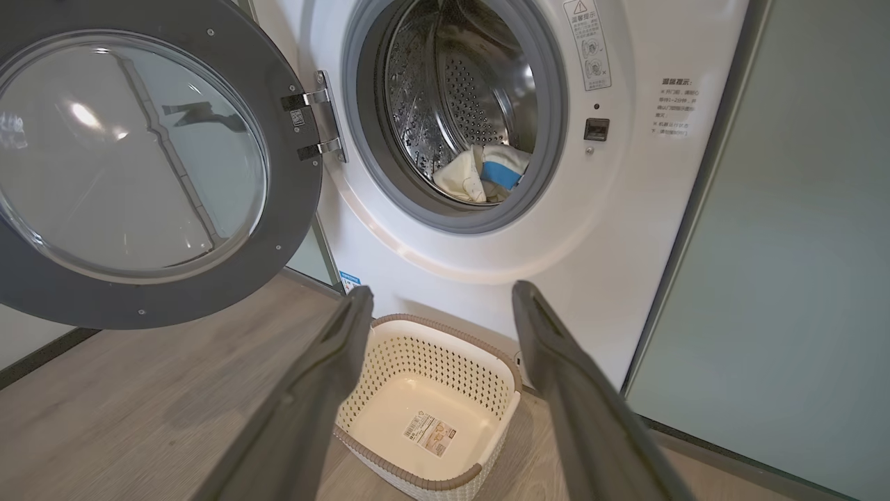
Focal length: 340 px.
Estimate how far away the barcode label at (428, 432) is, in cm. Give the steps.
Physical size ≈ 7.4 cm
Opposite edges: (411, 421), (448, 444)
Size in the image = sqrt((448 - 411)^2 + (444 - 421)^2) = 44 px
Distance = focal length * physical size / size in the image = 340 * 7.4 / 44 = 57.2 cm
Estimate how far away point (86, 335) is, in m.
0.888
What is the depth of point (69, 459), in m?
0.594
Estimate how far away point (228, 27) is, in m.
0.390
